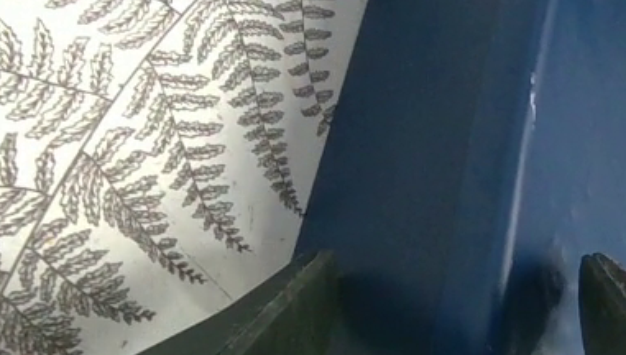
what is distance of the surface at x=511, y=170 to the camera
[cm]

13.6

Which is nearest the camera out of the surface at x=28, y=301 and the surface at x=600, y=2?

surface at x=28, y=301

What depth does the camera see the surface at x=158, y=115 at? [cm]

15.2

What's the depth to the surface at x=181, y=293? [cm]

15.3

Would you say the surface at x=122, y=344 lies more than 30 cm from where the camera is? Yes or no?

no

I'd like the distance from the camera to the surface at x=91, y=235. [cm]

14.2

